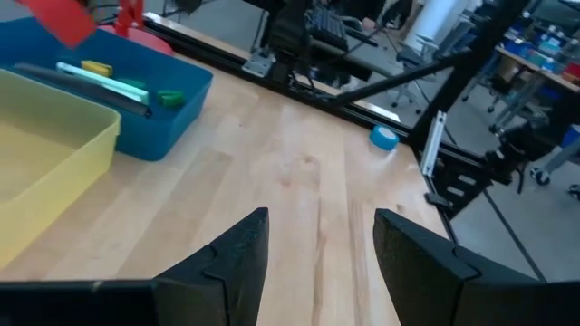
With respect to the gripper tips, the lateral displacement of the yellow plastic bin seen at (59, 129) is 0.28 metres to the left.
From the lens, the yellow plastic bin seen at (59, 129) is about 0.34 metres away.
I need to move sideways to line up with the blue plastic bin seen at (149, 136), and the move is 0.18 metres to the left.
